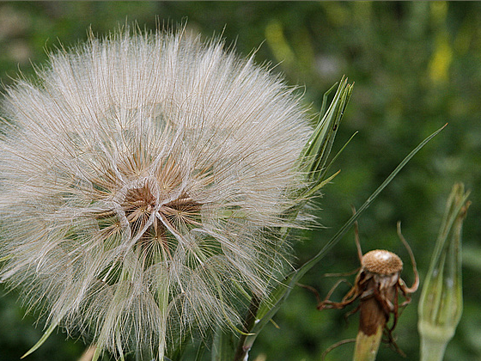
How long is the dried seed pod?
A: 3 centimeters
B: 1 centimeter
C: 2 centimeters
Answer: A: 3 centimeters
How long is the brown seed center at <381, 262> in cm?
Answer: 1 centimeter
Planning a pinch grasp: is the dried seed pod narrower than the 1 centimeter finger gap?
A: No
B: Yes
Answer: A: No
